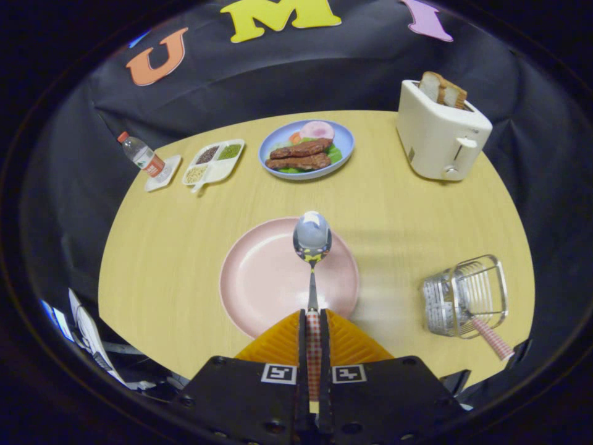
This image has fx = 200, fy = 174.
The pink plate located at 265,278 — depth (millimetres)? 291 mm.
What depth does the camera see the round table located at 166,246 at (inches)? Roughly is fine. 15 in.
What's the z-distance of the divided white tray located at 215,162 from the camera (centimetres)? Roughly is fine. 45 cm.
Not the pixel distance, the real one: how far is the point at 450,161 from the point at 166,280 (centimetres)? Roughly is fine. 59 cm.
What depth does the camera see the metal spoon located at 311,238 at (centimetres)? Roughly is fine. 19 cm.
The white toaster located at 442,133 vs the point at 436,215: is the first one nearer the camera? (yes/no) Yes.
